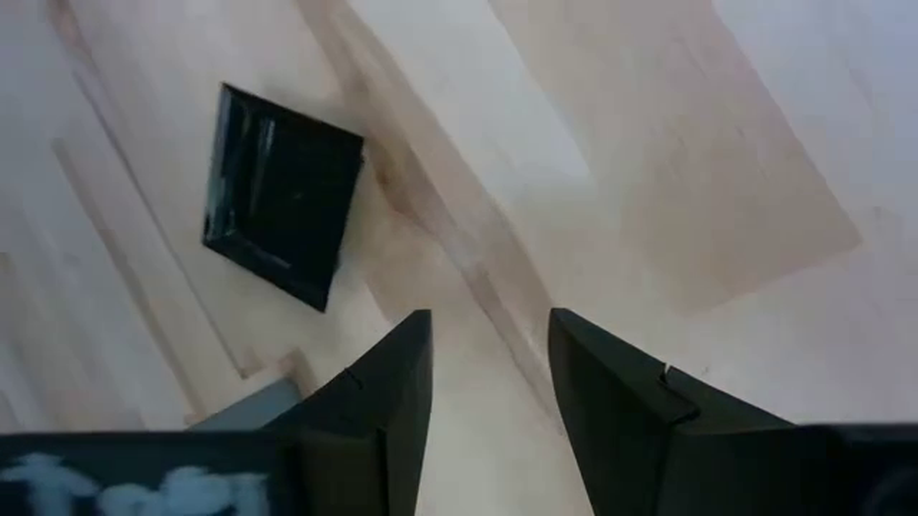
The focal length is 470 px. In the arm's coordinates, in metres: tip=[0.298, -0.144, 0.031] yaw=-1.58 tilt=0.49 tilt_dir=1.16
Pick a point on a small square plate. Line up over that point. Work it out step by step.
Small square plate: at (281, 194)
Where the gripper would land: (548, 295)
Offset right in the picture ≈ -0.102 m
Offset up in the picture ≈ 0.029 m
Picture right, in the arm's axes = (cos(yaw), sin(yaw)) = (cos(-1.58), sin(-1.58)) = (-0.009, -1.000)
Picture up, in the arm's axes = (-sin(yaw), cos(yaw)) = (1.000, -0.009)
Move = offset right · picture right + offset up · picture up = -0.102 · (-0.009, -1.000) + 0.029 · (1.000, -0.009) = (0.030, 0.102) m
Target = tip + move = (0.298, -0.144) + (0.030, 0.102) = (0.328, -0.042) m
Distance to move = √(0.030² + 0.102²) = 0.106 m
Lined up already (within 0.02 m)? 0.106 ≥ 0.02, so no
